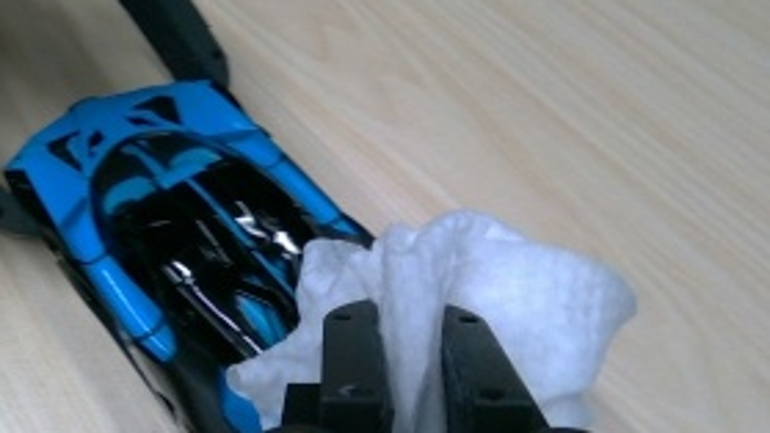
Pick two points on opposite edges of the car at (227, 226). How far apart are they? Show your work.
Physical size ≈ 6.4 cm
Endpoints: (107, 326), (298, 168)
Apparent size = √((298 - 107)² + (326 - 168)²) = 248 px
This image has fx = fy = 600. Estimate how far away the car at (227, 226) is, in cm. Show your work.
Distance from the camera = focal length · physical size / apparent size = 600 · 6.4 / 248 = 15.5 cm
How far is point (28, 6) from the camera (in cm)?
23.1
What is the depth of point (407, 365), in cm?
8.7
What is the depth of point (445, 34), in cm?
23.9
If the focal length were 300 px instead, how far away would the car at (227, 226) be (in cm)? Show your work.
Distance from the camera = focal length · physical size / apparent size = 300 · 6.4 / 248 = 7.7 cm
